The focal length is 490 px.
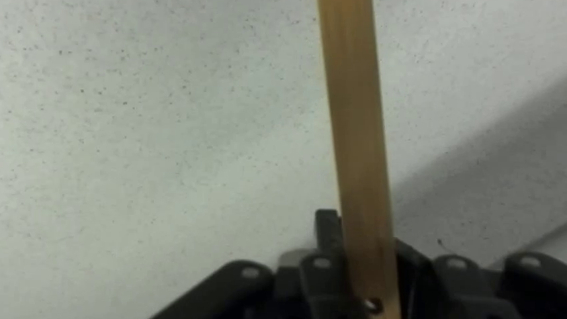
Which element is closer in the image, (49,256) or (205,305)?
(205,305)

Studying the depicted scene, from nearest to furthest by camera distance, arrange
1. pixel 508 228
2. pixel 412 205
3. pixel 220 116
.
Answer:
pixel 220 116 → pixel 508 228 → pixel 412 205

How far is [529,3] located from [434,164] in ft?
0.569

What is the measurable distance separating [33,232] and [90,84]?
15.4 cm

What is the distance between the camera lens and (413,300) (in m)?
0.113

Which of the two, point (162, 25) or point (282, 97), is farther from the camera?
point (282, 97)

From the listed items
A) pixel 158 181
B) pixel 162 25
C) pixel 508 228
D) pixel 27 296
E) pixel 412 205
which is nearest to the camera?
pixel 162 25

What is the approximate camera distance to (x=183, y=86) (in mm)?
336

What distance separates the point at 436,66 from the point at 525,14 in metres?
0.074

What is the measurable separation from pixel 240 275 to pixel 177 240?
13.96 inches

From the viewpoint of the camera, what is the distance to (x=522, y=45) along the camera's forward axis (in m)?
0.425

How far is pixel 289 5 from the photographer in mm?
320

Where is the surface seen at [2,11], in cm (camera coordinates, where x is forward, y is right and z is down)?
(25.8, -15.1, -8.0)

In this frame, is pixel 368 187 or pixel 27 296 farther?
pixel 27 296

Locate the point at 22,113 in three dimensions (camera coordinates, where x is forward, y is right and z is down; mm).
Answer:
(306, -167, -30)

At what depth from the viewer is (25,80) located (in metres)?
0.291

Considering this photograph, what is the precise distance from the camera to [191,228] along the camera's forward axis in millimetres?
454

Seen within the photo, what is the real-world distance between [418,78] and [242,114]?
14.9 centimetres

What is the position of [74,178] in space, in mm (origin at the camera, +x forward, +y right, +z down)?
(360, -158, 15)

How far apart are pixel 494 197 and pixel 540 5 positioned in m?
0.183

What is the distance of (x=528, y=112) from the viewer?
1.624 ft

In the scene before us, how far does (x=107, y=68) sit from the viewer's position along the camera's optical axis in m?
0.305

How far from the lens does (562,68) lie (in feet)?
1.518
